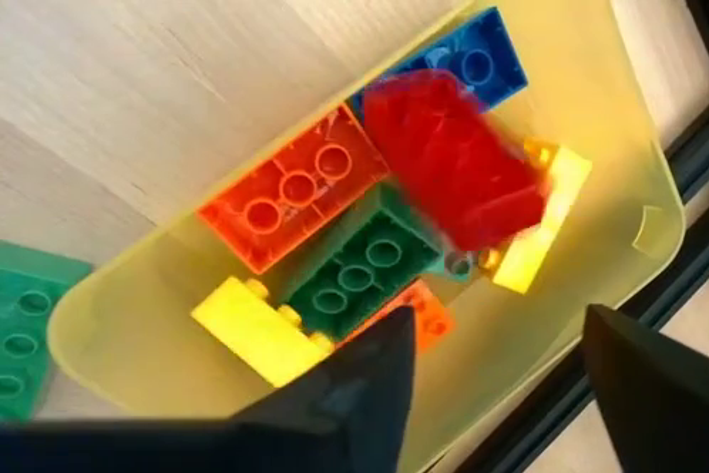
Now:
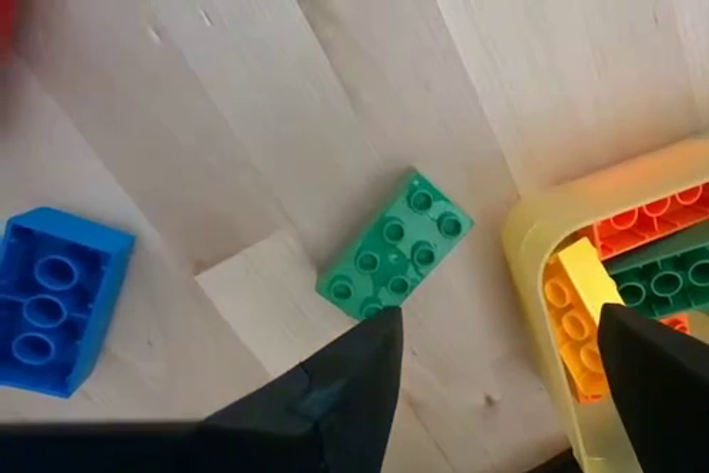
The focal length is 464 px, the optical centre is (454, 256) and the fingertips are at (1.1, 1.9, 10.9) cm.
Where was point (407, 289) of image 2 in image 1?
[23, 385]
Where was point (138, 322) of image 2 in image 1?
out of view
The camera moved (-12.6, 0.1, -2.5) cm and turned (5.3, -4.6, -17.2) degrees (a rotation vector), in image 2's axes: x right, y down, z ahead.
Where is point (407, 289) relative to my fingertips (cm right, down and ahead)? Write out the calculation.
Same point in image 1: (23, 385)
Lens distortion: small
Without the rotation = (23, 385) rotated by (-5.3, 4.6, 17.2) degrees = (58, 298)
Parallax in x = 58 − 407 = -349 px
Pixels from centre = 58 − 454 = -396 px
Depth = (focal length × move right − pixels from centre × move ahead) / parallax = (464 × (-12.6) − (-396) × (-2.5)) / (-349) = (-5846.4 − 990) / (-349) = -6836.4 / (-349) = 19.6 cm
Right of the camera = (x − centre x) × depth / focal length = (407 − 454) × 19.6 / 464 = -2.0 cm
Down from the camera = (y − centre y) × depth / focal length = (289 − 256) × 19.6 / 464 = 1.4 cm
Offset = (right, down, depth) − fingertips = (-2.0, 1.4, 19.6) − (1.1, 1.9, 10.9) = (-3.1, -0.5, 8.7) cm
Between the fingers? no
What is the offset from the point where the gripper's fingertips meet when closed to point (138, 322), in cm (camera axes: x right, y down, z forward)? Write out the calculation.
Same point in image 1: out of view, so can't triangulate
Depth by eye ≈ 19.6 cm
Right of the camera ≈ -13.5 cm
Down from the camera ≈ 2.8 cm
Offset = (right, down, depth) − fingertips = (-13.5, 2.8, 19.6) − (1.1, 1.9, 10.9) = (-14.6, 0.9, 8.7) cm
Between the fingers? no
